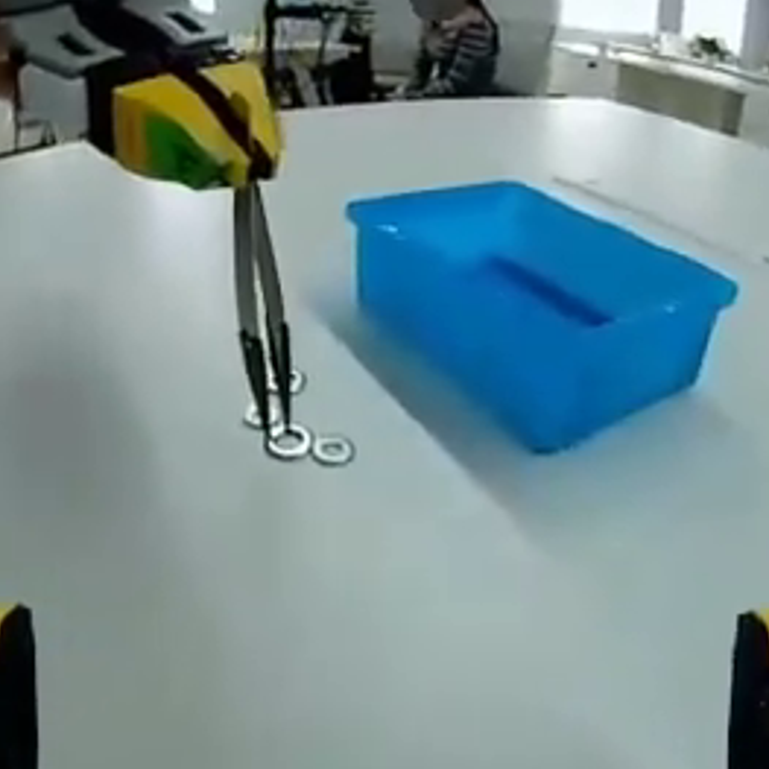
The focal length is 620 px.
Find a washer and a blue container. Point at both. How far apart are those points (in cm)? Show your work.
Washer: pixel (290, 442), depth ≈ 23.5 cm
Blue container: pixel (539, 358), depth ≈ 21.7 cm
Gap in the image plane ≈ 9.8 cm
Depth gap = 23.5 - 21.7 = 1.8 cm
Straight-line distance = √(gap in the image plane² + depth gap²) = √(9.8² + 1.8²) = 10.0 cm
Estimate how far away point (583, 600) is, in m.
0.171
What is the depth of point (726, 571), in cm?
17.6
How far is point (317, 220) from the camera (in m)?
0.453
